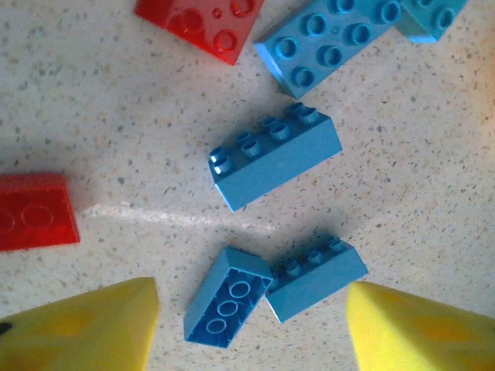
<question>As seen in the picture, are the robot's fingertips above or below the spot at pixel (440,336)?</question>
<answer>above</answer>
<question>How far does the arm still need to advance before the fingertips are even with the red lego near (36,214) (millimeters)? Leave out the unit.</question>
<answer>49</answer>
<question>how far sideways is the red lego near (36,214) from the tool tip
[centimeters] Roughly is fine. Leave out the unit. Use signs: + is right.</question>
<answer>-10</answer>
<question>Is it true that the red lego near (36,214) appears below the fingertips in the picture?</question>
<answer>no</answer>
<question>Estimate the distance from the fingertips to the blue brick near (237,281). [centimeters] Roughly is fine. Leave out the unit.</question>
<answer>9</answer>
